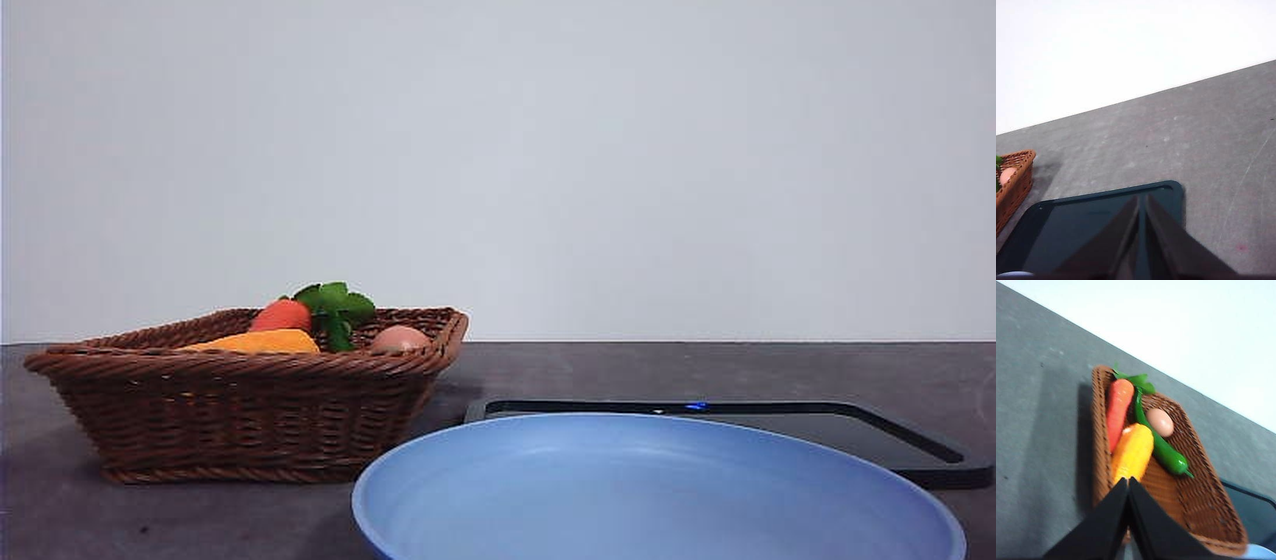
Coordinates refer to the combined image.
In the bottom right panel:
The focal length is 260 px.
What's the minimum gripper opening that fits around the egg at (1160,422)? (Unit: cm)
5.7 cm

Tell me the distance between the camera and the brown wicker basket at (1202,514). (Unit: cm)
35.4 cm

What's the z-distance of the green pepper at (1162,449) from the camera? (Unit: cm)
40.9 cm

